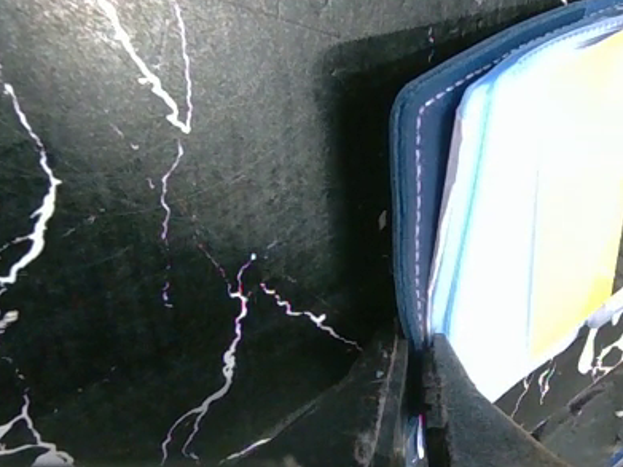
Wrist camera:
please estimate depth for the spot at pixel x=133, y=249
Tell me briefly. The camera is separated from the spot at pixel x=133, y=249 by 104 millimetres.
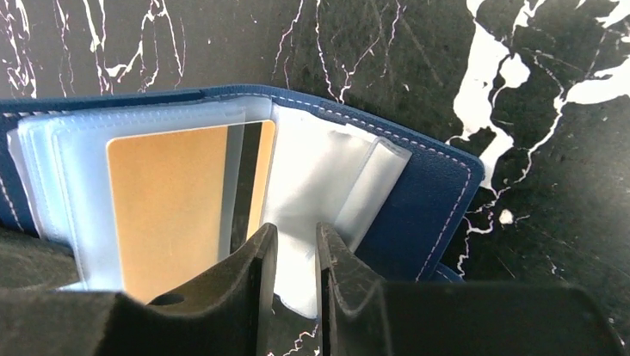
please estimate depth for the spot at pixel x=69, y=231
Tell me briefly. The camera is separated from the spot at pixel x=69, y=231 by 112 millimetres.
